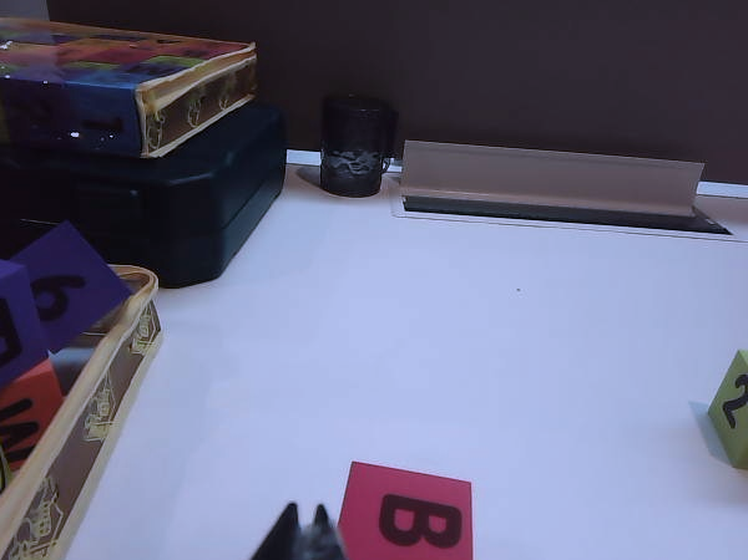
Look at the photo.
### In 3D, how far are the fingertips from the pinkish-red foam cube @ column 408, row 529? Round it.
About 13 centimetres.

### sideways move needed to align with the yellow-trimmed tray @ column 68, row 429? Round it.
12 centimetres left.

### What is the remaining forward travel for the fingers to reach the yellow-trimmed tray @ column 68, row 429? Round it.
About 13 centimetres.

